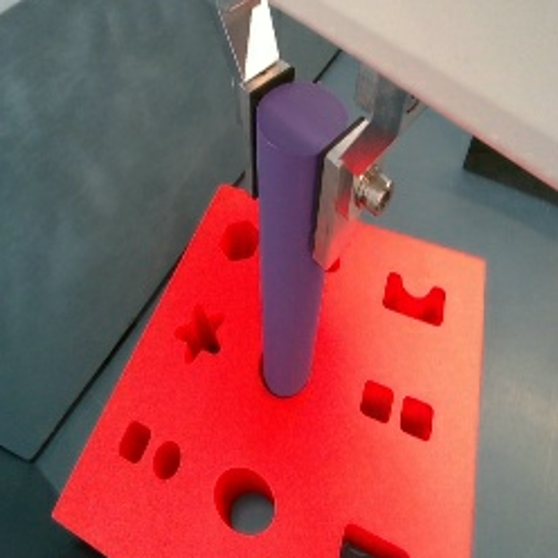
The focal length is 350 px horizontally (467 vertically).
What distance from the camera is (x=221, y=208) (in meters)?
0.315

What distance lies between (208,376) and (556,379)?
26.7cm

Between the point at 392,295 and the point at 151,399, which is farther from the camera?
the point at 392,295

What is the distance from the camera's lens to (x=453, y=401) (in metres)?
0.222

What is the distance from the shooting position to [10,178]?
27.4 cm

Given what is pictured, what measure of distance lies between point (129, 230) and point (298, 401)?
0.659ft

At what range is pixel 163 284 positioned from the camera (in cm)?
34.3

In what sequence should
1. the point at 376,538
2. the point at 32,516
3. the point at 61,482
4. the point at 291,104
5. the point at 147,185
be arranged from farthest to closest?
the point at 147,185
the point at 61,482
the point at 32,516
the point at 376,538
the point at 291,104

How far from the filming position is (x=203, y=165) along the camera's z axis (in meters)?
0.372

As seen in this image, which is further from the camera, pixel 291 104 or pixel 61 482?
pixel 61 482

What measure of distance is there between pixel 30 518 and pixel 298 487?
17.1cm

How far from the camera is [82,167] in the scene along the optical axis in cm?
30.4

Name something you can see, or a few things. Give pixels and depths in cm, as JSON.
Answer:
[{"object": "purple cylinder peg", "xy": [293, 239], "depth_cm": 14.3}, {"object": "red board", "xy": [151, 419], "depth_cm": 23.1}]

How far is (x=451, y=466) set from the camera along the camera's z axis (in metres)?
0.205

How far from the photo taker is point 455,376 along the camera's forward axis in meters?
0.230

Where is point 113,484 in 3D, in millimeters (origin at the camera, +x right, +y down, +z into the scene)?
(-102, 95, 214)

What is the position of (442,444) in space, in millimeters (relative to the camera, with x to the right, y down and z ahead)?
(98, 74, 211)

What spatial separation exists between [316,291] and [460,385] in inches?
4.87
